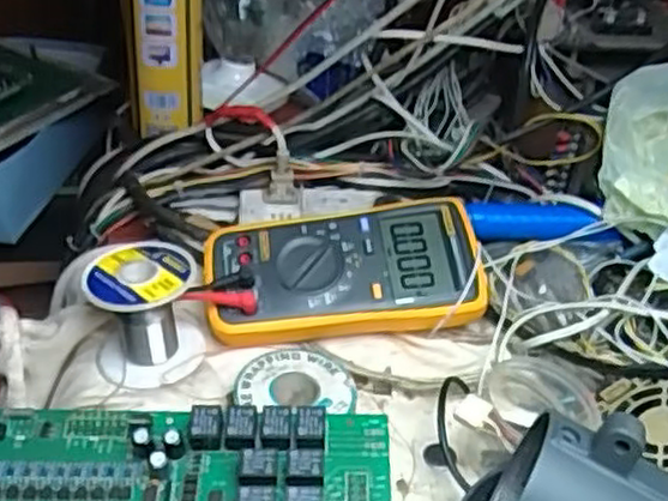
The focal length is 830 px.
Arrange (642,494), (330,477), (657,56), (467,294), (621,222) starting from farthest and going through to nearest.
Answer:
1. (657,56)
2. (621,222)
3. (467,294)
4. (330,477)
5. (642,494)

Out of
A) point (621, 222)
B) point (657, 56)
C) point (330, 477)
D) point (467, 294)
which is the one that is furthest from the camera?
point (657, 56)

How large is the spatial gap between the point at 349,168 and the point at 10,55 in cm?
55.1

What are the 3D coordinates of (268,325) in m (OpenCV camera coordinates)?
(-0.041, 0.046, 0.515)

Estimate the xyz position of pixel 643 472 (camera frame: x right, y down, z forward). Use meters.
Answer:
(0.133, 0.095, 0.353)

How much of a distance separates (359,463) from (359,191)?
297 millimetres

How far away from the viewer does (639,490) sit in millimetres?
347

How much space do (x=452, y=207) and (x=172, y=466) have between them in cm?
25.5

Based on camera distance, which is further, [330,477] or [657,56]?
[657,56]

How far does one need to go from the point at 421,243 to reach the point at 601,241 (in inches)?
5.72

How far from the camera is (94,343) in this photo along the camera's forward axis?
20.94 inches

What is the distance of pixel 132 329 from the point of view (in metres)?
0.492

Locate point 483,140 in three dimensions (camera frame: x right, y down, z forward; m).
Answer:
(0.117, -0.086, 0.647)

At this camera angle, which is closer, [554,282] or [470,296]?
[470,296]

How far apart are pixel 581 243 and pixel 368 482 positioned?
0.276 m

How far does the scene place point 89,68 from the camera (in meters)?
1.013

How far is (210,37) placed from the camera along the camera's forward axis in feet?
3.016

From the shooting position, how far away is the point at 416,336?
54.1cm

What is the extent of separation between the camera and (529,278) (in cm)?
61.0

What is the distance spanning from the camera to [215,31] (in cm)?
90.9

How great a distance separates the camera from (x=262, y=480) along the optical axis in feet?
1.317

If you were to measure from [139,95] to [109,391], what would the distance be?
12.74 inches

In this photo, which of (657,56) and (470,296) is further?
(657,56)
